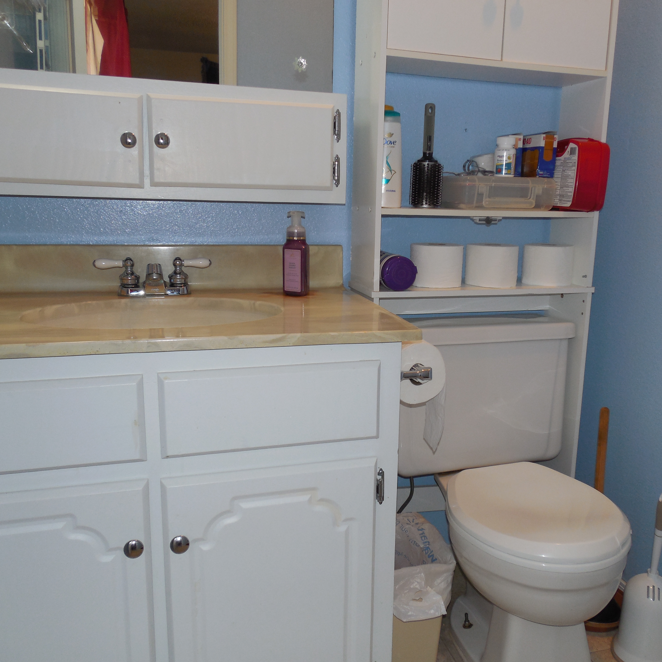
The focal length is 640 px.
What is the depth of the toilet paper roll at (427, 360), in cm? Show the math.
Endpoints: (422, 340), (422, 403)
Physical size ≈ 12.5 cm
Size in pixels = 403 - 340 = 63 px
Distance from the camera = focal length · physical size / size in pixels = 640 · 12.5 / 63 = 127.0 cm
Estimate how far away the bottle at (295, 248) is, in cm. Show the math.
Endpoints: (295, 210), (295, 296)
Physical size ≈ 19.3 cm
Size in pixels = 296 - 210 = 86 px
Distance from the camera = focal length · physical size / size in pixels = 640 · 19.3 / 86 = 143.6 cm
